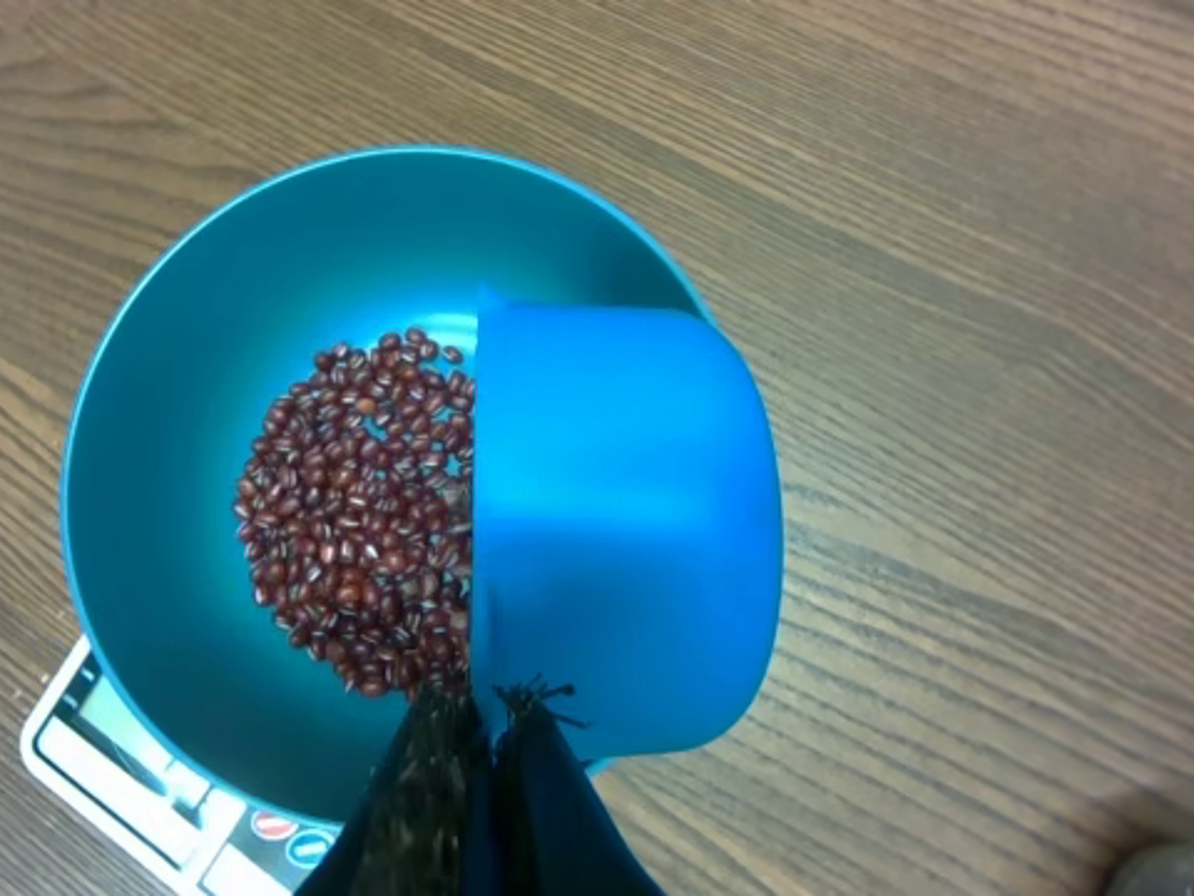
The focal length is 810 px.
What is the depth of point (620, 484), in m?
0.111
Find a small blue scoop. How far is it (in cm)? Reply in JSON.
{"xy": [625, 469], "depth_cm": 11.2}
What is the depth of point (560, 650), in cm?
11.1
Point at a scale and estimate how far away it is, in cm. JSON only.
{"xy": [217, 847], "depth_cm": 25.5}
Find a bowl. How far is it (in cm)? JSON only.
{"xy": [366, 245], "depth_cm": 23.4}
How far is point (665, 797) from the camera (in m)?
0.266
